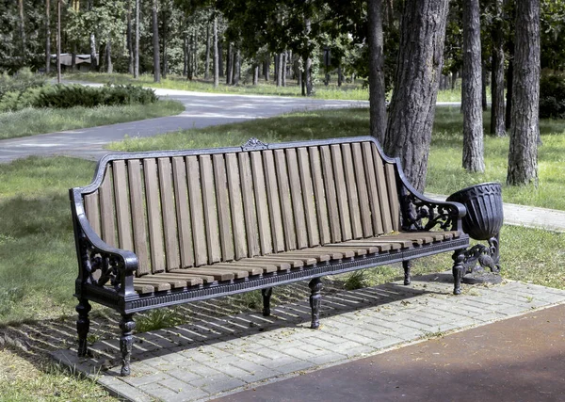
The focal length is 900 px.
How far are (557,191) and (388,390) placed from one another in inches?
374

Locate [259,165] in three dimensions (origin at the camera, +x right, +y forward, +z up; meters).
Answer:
(-0.17, 6.42, 0.26)

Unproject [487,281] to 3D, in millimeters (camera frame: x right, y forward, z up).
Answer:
(1702, 7457, -665)

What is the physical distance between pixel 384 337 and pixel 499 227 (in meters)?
2.11

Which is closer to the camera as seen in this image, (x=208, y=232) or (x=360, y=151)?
(x=208, y=232)

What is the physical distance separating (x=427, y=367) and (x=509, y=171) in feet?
30.9

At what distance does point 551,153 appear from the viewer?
19.5 metres

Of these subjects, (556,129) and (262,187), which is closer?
(262,187)

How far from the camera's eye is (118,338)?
5.86 metres

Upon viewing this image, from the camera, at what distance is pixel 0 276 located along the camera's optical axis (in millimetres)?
7355

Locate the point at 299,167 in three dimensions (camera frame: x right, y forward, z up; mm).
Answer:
(130, 6719, 254)

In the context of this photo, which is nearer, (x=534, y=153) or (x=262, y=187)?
(x=262, y=187)

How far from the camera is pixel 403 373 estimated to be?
5109 mm

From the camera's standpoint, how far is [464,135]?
54.6 feet

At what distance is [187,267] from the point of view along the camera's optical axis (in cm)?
592

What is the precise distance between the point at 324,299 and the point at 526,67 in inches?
332

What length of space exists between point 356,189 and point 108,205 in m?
2.33

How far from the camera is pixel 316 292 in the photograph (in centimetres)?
610

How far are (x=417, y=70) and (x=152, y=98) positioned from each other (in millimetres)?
24072

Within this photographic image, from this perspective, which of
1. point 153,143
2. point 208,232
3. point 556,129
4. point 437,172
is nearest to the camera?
point 208,232

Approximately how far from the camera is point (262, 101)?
123 ft

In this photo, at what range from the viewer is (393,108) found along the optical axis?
27.9ft

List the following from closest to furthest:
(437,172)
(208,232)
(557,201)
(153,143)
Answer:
(208,232) → (557,201) → (437,172) → (153,143)
